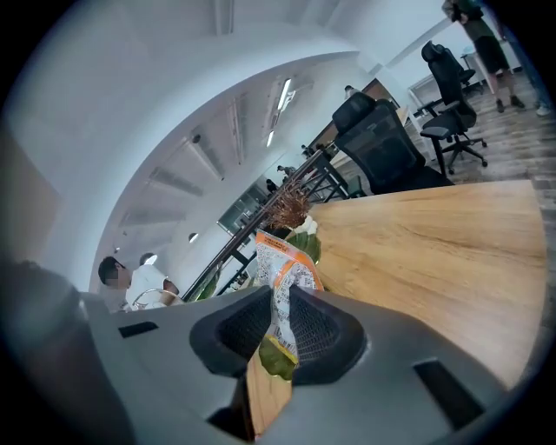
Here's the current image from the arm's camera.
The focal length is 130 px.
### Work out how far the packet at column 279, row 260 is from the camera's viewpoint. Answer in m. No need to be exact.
0.11 m

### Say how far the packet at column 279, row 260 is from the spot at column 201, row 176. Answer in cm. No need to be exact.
537 cm

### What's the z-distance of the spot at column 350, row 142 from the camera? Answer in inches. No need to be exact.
33 in

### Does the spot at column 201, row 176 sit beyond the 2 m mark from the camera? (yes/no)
Yes

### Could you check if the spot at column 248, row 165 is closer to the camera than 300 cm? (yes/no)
No

